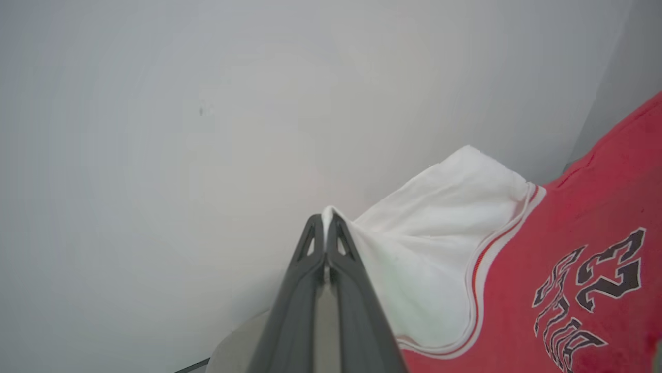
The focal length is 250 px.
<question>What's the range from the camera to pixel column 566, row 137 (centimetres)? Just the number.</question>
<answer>51.6</answer>
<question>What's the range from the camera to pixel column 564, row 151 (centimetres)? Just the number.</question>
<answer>54.0</answer>
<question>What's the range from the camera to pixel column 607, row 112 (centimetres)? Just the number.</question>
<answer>49.1</answer>
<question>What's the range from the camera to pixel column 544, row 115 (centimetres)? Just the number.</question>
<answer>47.4</answer>
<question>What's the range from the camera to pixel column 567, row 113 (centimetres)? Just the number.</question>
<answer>47.8</answer>
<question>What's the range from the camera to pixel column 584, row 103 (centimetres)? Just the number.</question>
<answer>47.2</answer>
